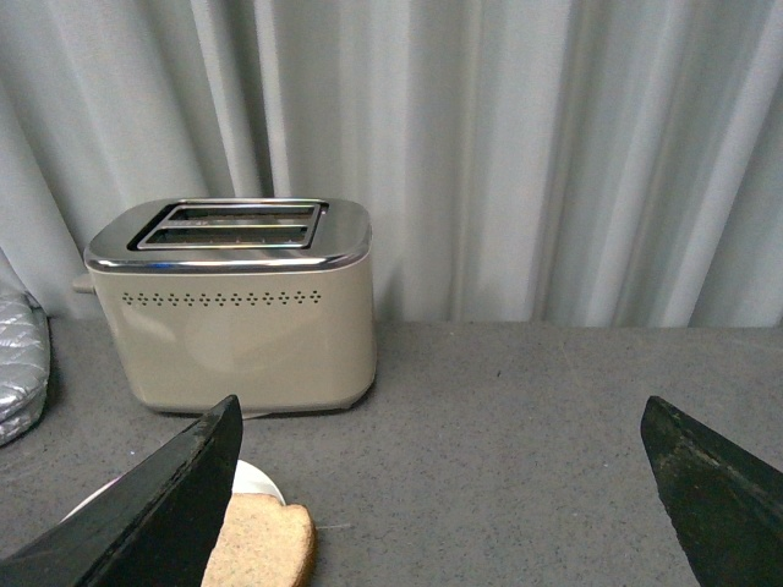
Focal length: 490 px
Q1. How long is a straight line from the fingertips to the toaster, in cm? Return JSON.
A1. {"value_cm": 34.4}

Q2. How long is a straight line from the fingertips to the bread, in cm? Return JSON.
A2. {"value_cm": 30.7}

